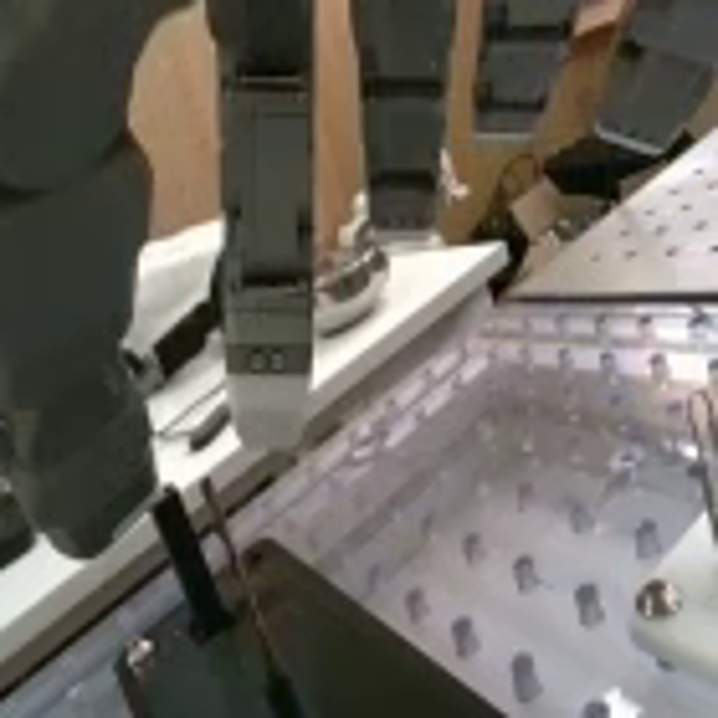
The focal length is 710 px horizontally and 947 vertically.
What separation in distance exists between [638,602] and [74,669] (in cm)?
22.5

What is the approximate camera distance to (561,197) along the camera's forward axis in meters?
2.655

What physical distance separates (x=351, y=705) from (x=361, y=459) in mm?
147

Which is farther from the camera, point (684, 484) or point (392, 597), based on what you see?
point (392, 597)

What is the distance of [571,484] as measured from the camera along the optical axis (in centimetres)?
23.4

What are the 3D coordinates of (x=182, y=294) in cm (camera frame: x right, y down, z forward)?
(-25.8, -7.0, 102.5)

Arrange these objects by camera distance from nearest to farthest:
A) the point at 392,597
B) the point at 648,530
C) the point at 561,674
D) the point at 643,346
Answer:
the point at 561,674 < the point at 648,530 < the point at 392,597 < the point at 643,346

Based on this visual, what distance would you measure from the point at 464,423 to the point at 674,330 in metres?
0.091

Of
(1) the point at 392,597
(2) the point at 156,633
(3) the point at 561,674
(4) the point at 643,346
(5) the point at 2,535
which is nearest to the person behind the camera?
(3) the point at 561,674

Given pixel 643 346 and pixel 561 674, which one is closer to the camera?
pixel 561 674

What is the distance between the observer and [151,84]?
7.815 ft

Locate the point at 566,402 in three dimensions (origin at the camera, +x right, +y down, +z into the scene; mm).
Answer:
(83, 13, 282)

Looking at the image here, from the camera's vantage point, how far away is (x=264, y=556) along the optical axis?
0.890ft

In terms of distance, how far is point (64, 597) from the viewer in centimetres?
55.9

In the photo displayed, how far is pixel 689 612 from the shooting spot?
156 mm

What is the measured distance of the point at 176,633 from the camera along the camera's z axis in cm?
25.2

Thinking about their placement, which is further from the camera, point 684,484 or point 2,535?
point 2,535

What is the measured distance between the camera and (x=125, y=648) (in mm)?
261

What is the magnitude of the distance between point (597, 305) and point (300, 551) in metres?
0.172

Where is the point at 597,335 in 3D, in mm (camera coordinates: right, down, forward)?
(107, -8, 316)

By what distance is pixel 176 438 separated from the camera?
0.727 m

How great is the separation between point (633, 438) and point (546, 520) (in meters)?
0.041

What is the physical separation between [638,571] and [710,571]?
0.086ft
